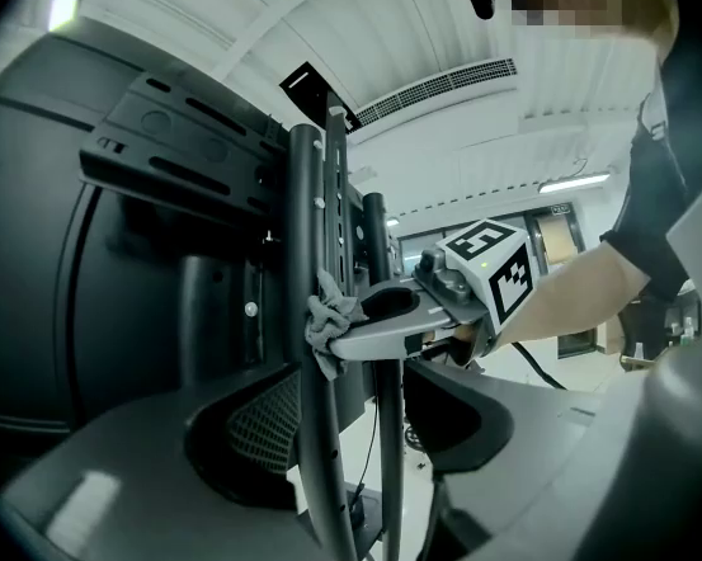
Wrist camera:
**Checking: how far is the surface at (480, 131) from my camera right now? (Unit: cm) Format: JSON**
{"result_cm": 118.8}

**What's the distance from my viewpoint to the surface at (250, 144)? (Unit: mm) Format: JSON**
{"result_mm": 190}

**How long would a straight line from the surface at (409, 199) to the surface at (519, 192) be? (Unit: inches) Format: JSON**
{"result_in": 78.4}

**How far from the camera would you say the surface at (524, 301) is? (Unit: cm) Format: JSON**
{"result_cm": 13.6}

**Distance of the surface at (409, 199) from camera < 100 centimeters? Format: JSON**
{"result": false}

